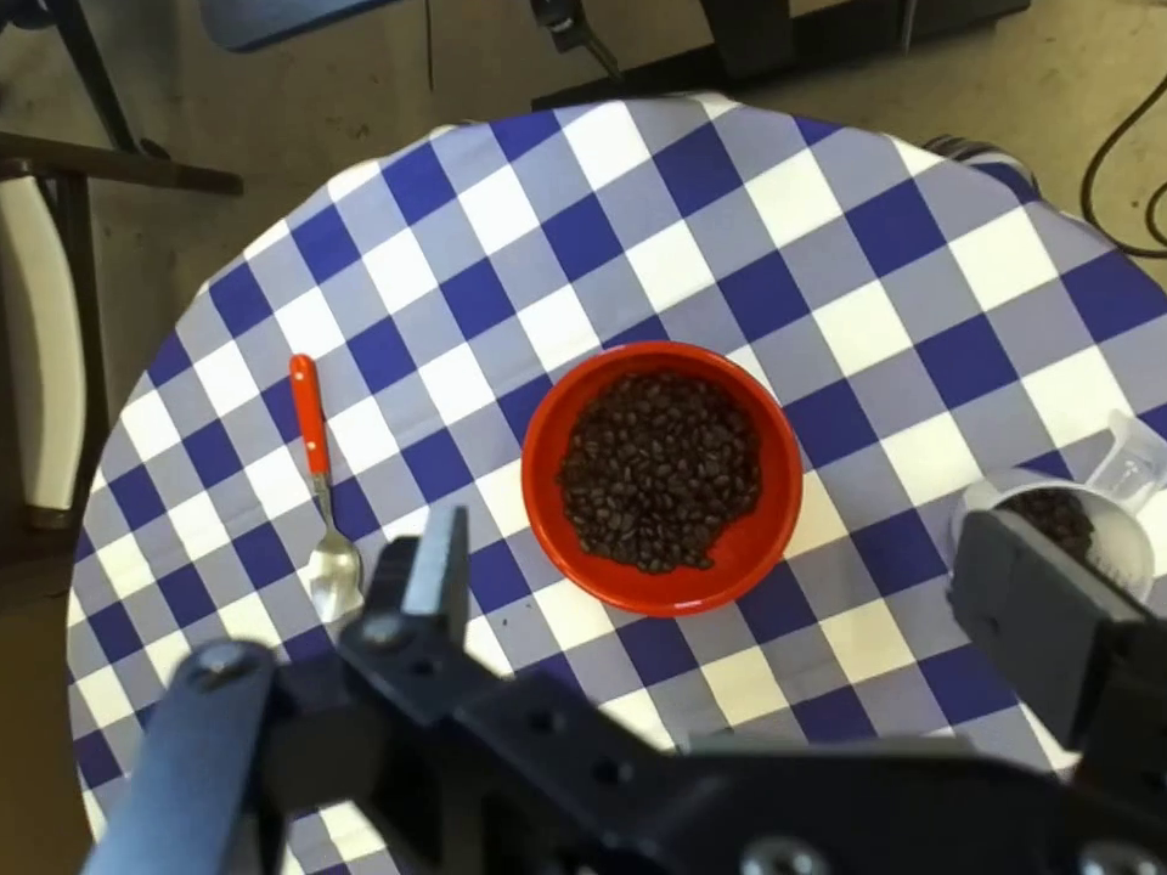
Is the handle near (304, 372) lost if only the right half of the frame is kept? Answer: yes
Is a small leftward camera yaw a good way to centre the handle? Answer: yes
